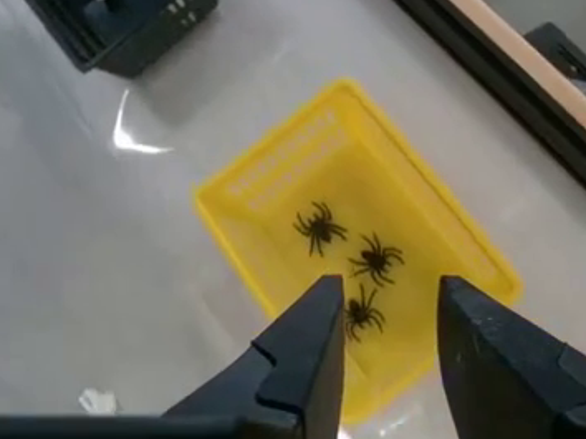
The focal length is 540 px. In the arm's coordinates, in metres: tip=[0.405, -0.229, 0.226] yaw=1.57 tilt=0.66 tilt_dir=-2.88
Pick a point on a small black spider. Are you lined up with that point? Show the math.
Small black spider: at (318, 227)
Going straight down, the gripper lands at: (443, 347)
Gap right in the picture: about -0.074 m
Gap up in the picture: about 0.073 m
Picture right, in the arm's axes = (cos(yaw), sin(yaw)) = (cos(1.57), sin(1.57)) = (0.001, 1.000)
Picture up, in the arm's axes = (-sin(yaw), cos(yaw)) = (-1.000, 0.001)
Move = gap right * picture right + gap up * picture up = -0.074 * (0.001, 1.000) + 0.073 * (-1.000, 0.001) = (-0.073, -0.074) m
Goal = tip + move = (0.405, -0.229) + (-0.073, -0.074) = (0.332, -0.303) m
Distance to move = sqrt((-0.073)^2 + (-0.074)^2) = 0.104 m
Lined up (within 0.02 m)? 0.104 >= 0.02, so no
